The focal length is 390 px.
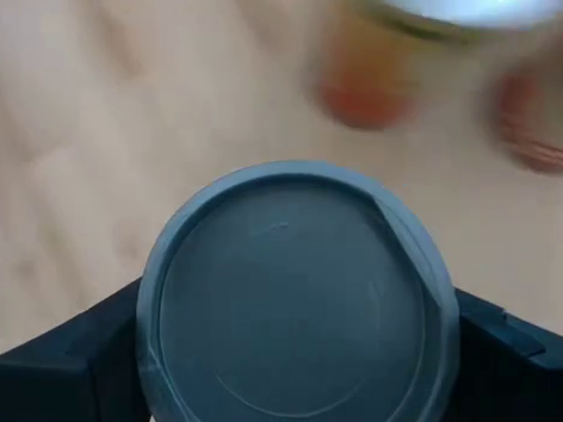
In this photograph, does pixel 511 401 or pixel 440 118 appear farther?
pixel 440 118

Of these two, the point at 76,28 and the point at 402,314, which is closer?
the point at 402,314

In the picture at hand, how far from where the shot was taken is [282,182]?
84mm

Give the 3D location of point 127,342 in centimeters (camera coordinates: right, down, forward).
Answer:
(-2.9, 2.5, 7.0)

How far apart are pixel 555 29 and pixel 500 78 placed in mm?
65

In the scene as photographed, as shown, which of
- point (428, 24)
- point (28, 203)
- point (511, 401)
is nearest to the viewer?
point (511, 401)

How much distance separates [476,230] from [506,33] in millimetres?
179

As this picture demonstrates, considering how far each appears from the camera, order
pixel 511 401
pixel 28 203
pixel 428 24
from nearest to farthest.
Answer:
pixel 511 401 → pixel 428 24 → pixel 28 203

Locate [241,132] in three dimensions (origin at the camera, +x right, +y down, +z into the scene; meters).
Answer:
(-0.037, -0.071, 0.351)

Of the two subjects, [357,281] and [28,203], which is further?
[28,203]

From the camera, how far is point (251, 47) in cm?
35.9

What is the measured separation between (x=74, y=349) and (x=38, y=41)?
0.40m

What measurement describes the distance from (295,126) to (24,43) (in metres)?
0.27

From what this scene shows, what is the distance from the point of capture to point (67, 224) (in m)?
0.34

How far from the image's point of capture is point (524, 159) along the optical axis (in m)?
0.36

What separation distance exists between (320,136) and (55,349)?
31.6cm

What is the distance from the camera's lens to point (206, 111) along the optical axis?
0.35 meters

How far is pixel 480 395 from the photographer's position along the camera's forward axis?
75mm

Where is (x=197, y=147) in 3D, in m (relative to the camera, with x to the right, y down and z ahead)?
(-0.077, -0.058, 0.349)

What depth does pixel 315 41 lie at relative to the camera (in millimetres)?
361

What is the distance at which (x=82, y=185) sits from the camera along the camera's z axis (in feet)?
1.13

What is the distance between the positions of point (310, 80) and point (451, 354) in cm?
31.3

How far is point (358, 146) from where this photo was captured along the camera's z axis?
0.35 metres
